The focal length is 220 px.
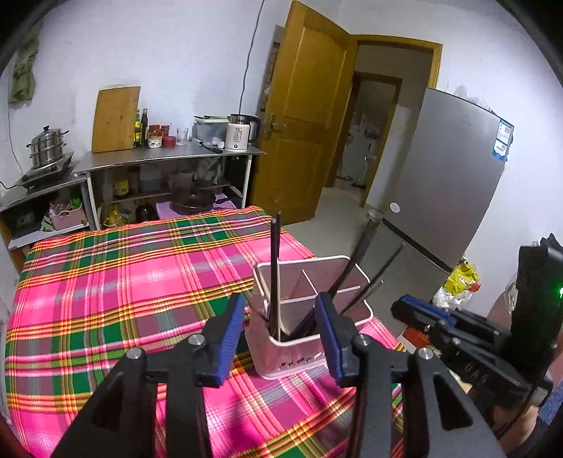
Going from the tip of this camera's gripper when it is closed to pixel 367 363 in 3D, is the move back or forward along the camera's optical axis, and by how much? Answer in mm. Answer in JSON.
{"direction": "back", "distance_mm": 66}

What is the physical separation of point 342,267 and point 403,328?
1.084 meters

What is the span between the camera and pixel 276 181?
5.484 ft

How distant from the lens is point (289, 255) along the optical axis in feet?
1.656

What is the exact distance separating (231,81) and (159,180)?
91.8cm

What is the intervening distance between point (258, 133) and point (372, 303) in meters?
1.269

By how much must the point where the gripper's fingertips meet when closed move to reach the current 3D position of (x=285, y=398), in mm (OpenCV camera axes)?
(10, 180, 111)

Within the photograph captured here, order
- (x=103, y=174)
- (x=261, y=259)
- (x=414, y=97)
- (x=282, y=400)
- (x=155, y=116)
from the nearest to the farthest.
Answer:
(x=282, y=400) → (x=261, y=259) → (x=103, y=174) → (x=155, y=116) → (x=414, y=97)

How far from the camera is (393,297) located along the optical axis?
1086mm

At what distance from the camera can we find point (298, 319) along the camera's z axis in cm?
26.6

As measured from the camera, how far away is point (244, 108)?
1494mm

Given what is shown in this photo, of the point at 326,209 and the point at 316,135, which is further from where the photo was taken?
the point at 326,209

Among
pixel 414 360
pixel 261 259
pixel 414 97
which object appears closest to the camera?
pixel 414 360

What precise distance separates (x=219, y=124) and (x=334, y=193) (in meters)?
2.313

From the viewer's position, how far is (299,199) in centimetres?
198.3

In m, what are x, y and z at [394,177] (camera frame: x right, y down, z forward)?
(1.507, -0.838, 2.440)

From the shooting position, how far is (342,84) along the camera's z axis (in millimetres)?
1461

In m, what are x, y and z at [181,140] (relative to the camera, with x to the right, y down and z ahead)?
(-0.659, -0.693, 1.254)

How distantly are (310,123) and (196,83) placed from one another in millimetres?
937

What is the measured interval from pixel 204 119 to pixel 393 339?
57.52 inches

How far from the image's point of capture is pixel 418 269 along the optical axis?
939 millimetres

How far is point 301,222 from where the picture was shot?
2.164 metres

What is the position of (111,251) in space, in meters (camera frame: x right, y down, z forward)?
(-0.383, 0.021, 0.390)

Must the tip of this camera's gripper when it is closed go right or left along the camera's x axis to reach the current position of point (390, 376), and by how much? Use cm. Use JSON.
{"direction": "right", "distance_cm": 3.9}

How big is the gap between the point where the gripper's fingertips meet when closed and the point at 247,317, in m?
0.244

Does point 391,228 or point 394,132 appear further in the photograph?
point 394,132

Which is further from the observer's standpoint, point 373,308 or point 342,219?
point 342,219
